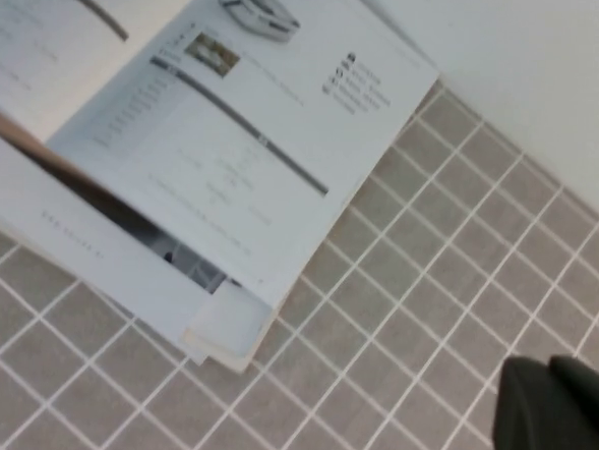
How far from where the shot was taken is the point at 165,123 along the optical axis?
47.1 cm

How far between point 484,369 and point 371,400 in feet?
0.335

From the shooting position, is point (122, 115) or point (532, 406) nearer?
point (532, 406)

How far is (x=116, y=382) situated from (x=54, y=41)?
0.252m

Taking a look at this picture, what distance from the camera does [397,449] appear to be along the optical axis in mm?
466

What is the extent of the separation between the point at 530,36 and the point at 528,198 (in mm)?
146

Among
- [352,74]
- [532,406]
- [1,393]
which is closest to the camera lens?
[532,406]

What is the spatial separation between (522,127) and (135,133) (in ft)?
1.123

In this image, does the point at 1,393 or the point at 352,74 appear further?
the point at 352,74

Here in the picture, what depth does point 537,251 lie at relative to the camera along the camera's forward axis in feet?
1.818

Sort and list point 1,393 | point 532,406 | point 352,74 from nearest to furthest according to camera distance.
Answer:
point 532,406
point 1,393
point 352,74

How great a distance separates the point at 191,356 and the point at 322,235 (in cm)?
13.9

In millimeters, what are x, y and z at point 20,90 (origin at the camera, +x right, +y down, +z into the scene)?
(-197, -95, 443)

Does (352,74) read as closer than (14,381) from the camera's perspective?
No

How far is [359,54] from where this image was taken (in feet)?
1.788

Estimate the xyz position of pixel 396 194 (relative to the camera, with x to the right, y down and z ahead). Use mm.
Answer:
(84, -26, 539)

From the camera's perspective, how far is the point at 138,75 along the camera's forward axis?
48.4 cm

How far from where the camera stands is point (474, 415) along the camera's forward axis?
0.489 meters

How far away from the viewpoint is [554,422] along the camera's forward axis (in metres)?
0.091

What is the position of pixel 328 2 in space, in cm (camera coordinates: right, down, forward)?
(2.6, -19.5, 54.9)

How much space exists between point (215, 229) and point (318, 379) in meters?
0.139

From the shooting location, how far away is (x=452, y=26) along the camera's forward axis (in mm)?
543

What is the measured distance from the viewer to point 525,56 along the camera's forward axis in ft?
1.704
